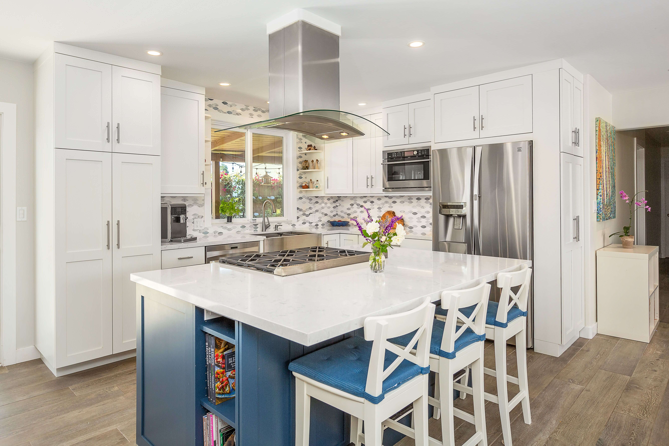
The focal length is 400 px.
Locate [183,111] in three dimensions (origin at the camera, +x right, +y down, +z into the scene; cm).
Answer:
(-146, -107, 388)

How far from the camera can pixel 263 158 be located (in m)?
5.22

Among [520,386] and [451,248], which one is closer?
[520,386]

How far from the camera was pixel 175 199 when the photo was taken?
431cm

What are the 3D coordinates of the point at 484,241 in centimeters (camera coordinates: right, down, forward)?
(137, 17, 369)

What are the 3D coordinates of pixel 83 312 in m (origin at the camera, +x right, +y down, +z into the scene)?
(-1.94, 0.69, 3.11)

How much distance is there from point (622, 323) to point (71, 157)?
16.5 ft

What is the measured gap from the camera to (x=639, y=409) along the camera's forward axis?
2518 millimetres

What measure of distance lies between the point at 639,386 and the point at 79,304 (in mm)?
4136

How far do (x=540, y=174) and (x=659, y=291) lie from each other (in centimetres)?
368

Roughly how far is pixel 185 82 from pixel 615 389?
4409 millimetres

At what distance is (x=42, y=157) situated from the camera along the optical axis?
318 centimetres

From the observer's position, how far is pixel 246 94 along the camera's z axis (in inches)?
175

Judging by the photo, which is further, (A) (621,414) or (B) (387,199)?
(B) (387,199)

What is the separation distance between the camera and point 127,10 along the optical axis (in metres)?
2.46

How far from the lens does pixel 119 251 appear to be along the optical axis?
3258 mm

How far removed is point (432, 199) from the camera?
4066 millimetres

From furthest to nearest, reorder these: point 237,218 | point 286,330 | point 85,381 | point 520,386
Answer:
point 237,218
point 85,381
point 520,386
point 286,330

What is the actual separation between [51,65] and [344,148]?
319 cm

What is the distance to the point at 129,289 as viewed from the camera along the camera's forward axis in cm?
334

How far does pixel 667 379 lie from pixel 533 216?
1.50 m

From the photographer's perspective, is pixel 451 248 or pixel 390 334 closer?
pixel 390 334

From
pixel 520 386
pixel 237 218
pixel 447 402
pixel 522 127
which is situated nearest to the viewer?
pixel 447 402
